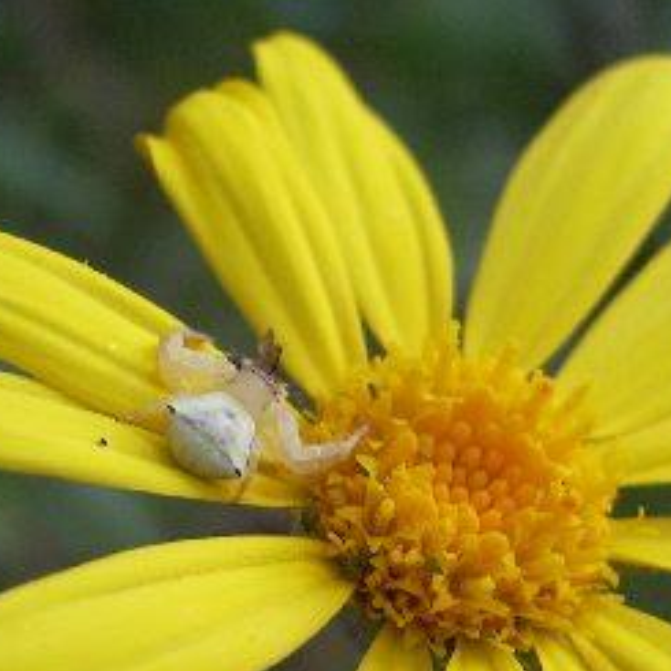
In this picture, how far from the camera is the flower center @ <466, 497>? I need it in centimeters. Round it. Roughly 12 centimeters.
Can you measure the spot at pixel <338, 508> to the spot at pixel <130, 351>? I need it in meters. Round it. Roughly 0.01 meters.
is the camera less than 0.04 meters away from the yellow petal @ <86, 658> No.
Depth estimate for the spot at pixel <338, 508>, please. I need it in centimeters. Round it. Roughly 12 centimeters.
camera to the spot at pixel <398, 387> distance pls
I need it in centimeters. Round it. Roughly 13 centimeters.
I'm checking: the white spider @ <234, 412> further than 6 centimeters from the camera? Yes.
